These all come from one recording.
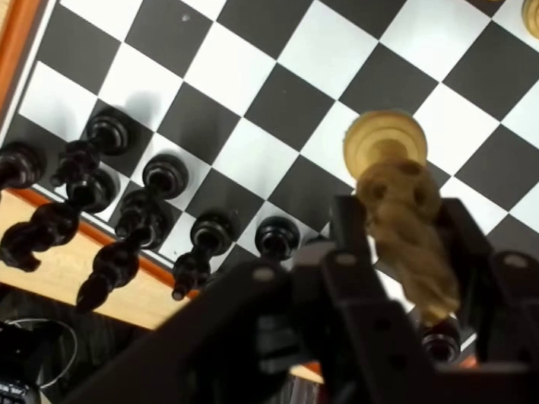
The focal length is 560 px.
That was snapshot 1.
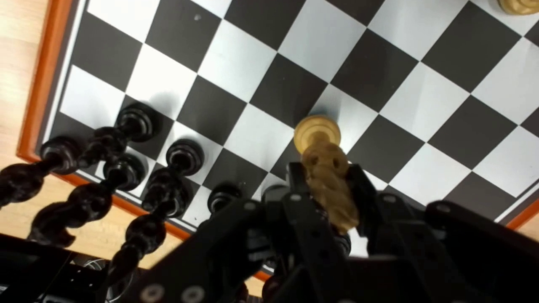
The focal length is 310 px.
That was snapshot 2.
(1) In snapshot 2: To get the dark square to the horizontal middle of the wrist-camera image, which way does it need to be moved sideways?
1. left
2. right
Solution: 1.
